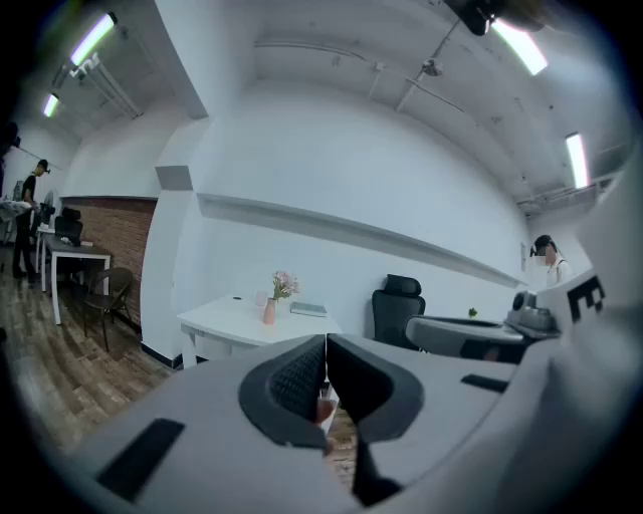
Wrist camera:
camera to point (248, 123) distance pls
I need it in cm. Leave out the unit.
104.3

Let me know the depth of point (362, 194). I need it in cm. Leave out the unit.
112.1

Which one is farther, camera-wise: point (310, 185) or point (356, 255)?
point (356, 255)

